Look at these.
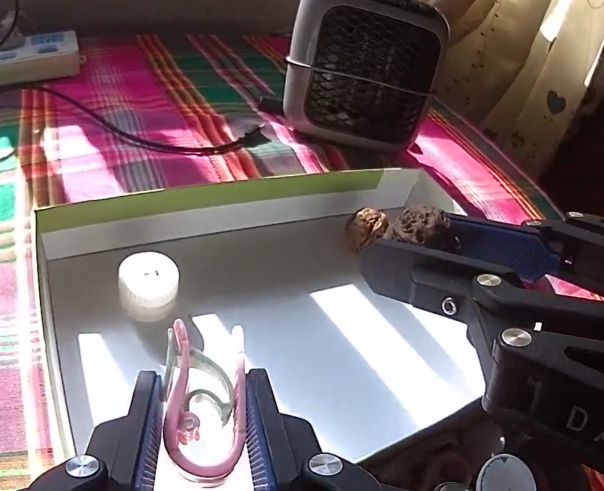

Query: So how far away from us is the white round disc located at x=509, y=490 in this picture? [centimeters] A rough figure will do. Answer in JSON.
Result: {"result_cm": 14}
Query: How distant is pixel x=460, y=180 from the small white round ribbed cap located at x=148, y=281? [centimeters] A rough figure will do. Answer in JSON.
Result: {"result_cm": 30}
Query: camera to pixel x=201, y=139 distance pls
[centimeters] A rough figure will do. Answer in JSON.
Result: {"result_cm": 31}
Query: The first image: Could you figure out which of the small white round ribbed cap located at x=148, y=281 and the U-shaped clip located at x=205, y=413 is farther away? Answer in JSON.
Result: {"result": "small white round ribbed cap"}
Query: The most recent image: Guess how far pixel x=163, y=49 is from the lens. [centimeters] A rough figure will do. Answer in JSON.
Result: {"result_cm": 43}
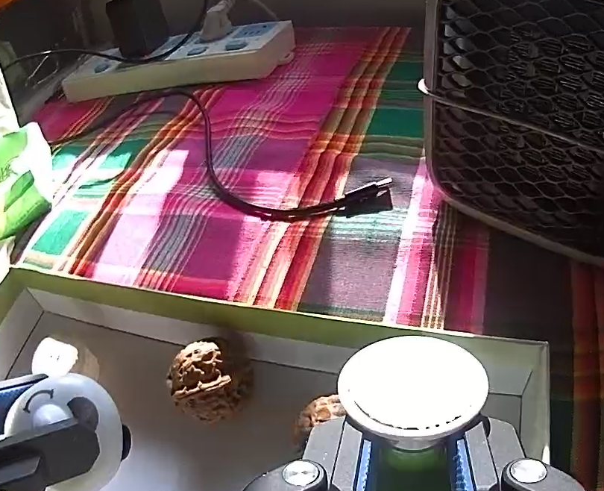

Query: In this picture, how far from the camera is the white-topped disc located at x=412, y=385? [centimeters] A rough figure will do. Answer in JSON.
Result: {"result_cm": 10}
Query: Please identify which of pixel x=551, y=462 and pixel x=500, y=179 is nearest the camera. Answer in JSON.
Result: {"result": "pixel x=551, y=462"}
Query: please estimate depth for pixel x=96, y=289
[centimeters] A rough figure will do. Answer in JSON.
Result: {"result_cm": 18}
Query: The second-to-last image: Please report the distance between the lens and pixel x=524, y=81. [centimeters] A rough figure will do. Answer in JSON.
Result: {"result_cm": 77}
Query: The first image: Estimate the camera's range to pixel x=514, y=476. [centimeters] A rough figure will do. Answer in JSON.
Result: {"result_cm": 15}
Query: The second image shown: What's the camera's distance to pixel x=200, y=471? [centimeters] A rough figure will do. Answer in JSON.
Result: {"result_cm": 15}
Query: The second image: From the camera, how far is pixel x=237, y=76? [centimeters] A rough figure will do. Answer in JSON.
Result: {"result_cm": 36}
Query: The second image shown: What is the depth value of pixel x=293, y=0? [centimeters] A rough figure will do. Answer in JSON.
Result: {"result_cm": 48}
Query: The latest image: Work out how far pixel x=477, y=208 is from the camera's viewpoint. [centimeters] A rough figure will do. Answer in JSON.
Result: {"result_cm": 19}
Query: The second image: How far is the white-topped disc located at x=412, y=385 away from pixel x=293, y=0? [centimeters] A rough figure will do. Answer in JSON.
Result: {"result_cm": 49}
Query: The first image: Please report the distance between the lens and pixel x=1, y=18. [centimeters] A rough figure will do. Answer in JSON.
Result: {"result_cm": 39}
